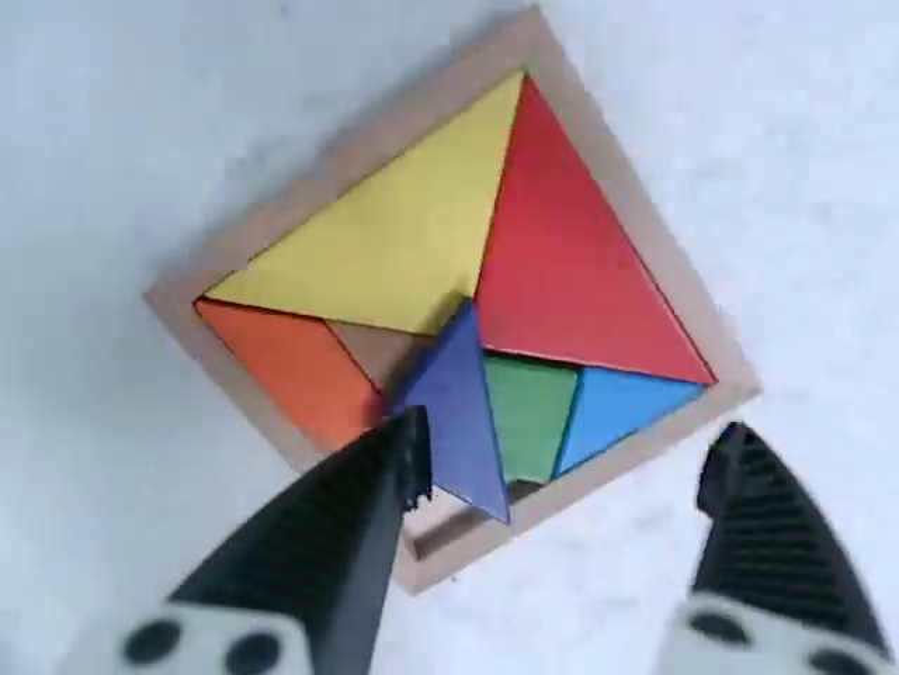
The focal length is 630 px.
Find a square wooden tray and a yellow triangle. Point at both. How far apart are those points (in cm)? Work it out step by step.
Square wooden tray: pixel (639, 231), depth: about 15.6 cm
Yellow triangle: pixel (394, 231), depth: about 15.5 cm
Difference across the image: about 6.0 cm
Depth difference = 15.6 - 15.5 = 0.1 cm
Distance = sqrt(difference across the image^2 + depth difference^2) = sqrt(6.0^2 + 0.1^2) = 6.0 cm
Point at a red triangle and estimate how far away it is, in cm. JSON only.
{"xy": [569, 267], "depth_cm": 15.8}
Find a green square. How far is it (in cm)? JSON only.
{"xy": [531, 415], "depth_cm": 17.0}
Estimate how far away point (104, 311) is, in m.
0.170
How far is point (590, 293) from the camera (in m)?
0.160
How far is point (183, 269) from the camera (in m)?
0.158
